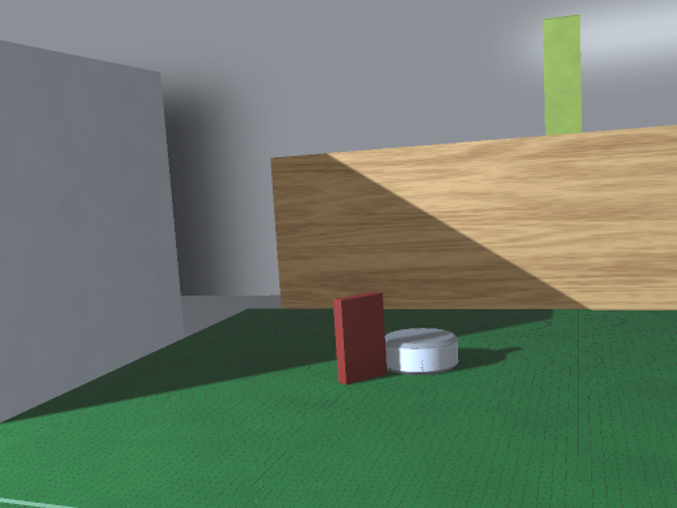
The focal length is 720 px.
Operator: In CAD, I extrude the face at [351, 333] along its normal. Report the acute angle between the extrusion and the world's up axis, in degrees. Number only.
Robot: 90
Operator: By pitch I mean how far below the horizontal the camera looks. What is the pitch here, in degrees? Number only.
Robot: 6
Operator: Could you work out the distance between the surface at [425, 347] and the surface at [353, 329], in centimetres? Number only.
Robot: 8.1
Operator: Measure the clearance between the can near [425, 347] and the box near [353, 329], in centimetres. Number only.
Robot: 0.7
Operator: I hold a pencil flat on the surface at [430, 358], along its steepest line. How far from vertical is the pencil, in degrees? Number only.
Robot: 0
